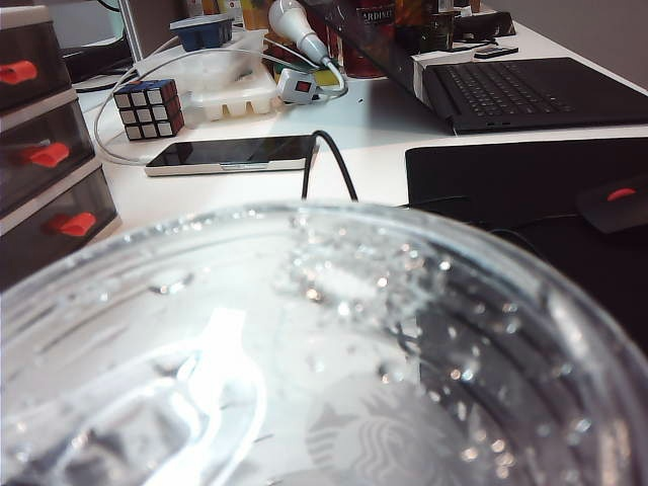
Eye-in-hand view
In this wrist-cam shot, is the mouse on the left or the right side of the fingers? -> Right
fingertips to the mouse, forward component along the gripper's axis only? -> 20.0 centimetres
